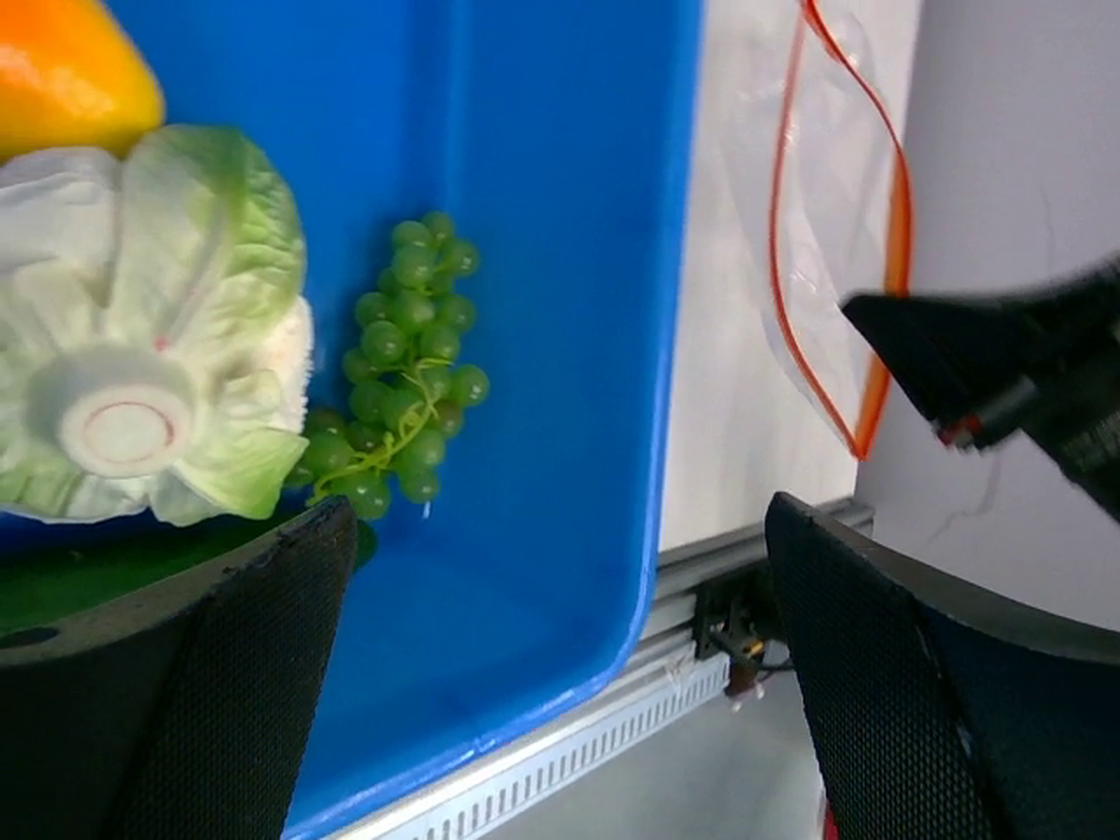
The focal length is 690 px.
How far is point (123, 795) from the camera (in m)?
0.074
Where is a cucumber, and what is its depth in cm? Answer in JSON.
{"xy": [88, 587], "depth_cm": 21.7}
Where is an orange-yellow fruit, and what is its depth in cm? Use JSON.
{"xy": [62, 72], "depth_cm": 17.7}
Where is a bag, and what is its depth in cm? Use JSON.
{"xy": [823, 230], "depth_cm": 64.5}
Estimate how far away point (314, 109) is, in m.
0.282
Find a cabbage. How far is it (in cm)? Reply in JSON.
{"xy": [149, 335], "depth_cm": 18.0}
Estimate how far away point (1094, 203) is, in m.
0.699
